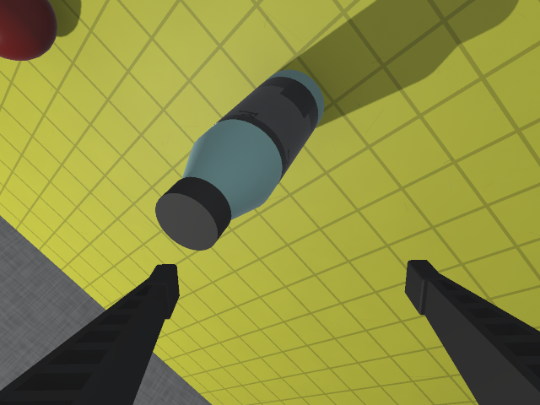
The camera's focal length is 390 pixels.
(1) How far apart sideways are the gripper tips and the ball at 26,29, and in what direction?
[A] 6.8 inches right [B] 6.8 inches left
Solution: [B] 6.8 inches left
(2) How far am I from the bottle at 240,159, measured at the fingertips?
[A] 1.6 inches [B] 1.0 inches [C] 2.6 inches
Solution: [C] 2.6 inches
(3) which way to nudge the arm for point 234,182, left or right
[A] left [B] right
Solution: [A] left
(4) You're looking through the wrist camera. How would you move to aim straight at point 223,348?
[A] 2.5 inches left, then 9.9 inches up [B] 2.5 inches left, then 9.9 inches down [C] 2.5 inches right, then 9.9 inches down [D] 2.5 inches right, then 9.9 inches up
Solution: [B] 2.5 inches left, then 9.9 inches down
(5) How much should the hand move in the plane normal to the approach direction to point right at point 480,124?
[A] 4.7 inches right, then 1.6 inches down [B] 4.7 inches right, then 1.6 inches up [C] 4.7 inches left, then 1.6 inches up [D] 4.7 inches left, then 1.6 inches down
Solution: [B] 4.7 inches right, then 1.6 inches up
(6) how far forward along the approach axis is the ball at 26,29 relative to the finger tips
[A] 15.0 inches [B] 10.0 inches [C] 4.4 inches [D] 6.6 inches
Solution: [D] 6.6 inches
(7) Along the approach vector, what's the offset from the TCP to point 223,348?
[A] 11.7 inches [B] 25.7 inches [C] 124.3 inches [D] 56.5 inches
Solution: [A] 11.7 inches
